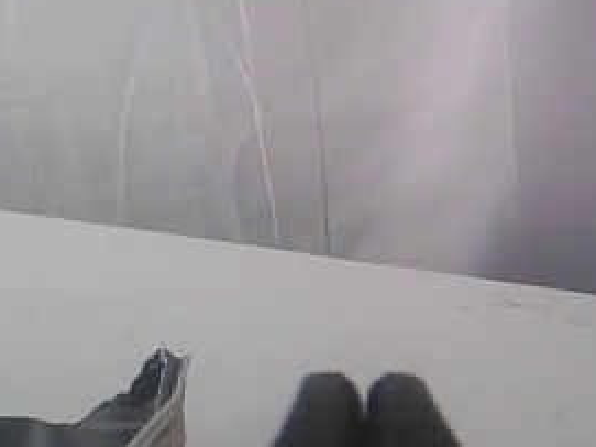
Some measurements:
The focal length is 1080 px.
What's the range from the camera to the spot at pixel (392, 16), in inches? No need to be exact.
about 31 in
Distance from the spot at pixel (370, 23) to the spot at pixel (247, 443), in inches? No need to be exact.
about 13 in
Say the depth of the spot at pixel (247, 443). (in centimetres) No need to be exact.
about 64 cm
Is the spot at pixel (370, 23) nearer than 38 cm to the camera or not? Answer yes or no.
no
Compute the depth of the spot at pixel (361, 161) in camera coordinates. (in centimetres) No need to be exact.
about 86 cm
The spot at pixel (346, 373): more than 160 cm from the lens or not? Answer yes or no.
no
